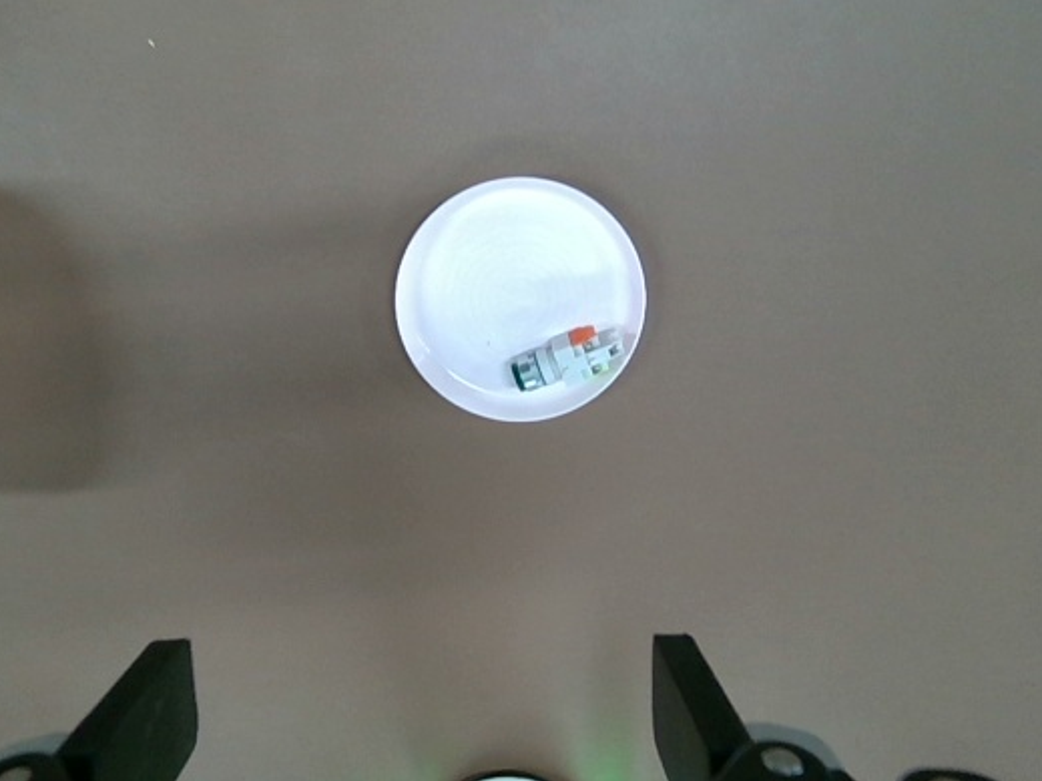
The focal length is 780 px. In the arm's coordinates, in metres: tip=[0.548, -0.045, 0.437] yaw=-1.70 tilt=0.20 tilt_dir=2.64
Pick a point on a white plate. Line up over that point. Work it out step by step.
White plate: at (516, 264)
Where the gripper would land: (497, 271)
Offset right in the picture ≈ 0.014 m
Offset up in the picture ≈ 0.006 m
Picture right, in the arm's axes = (cos(yaw), sin(yaw)) = (cos(-1.70), sin(-1.70)) = (-0.129, -0.992)
Picture up, in the arm's axes = (-sin(yaw), cos(yaw)) = (0.992, -0.129)
Move = offset right · picture right + offset up · picture up = 0.014 · (-0.129, -0.992) + 0.006 · (0.992, -0.129) = (0.004, -0.015) m
Target = tip + move = (0.548, -0.045) + (0.004, -0.015) = (0.552, -0.060) m
Length of the move = √(0.004² + (-0.015)²) = 0.016 m
Lined up already (within 0.02 m)? 0.016 < 0.02, so yes
